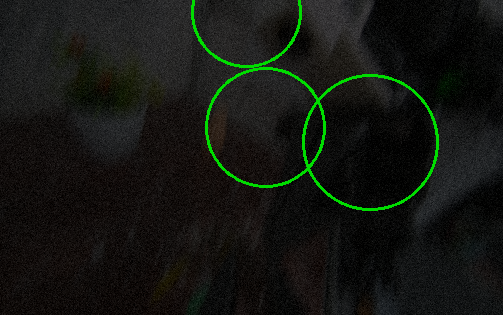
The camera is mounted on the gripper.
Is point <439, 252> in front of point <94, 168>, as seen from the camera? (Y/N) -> N
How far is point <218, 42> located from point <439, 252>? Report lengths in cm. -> 101.4 centimetres
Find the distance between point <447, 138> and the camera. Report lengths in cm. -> 52.0 centimetres
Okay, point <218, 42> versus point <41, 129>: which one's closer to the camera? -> point <41, 129>
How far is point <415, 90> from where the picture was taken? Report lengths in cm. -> 15.0 centimetres
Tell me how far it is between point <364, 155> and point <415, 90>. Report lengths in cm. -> 9.7 centimetres
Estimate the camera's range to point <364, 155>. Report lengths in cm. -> 10.9 centimetres
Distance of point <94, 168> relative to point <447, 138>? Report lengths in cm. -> 91.3 centimetres
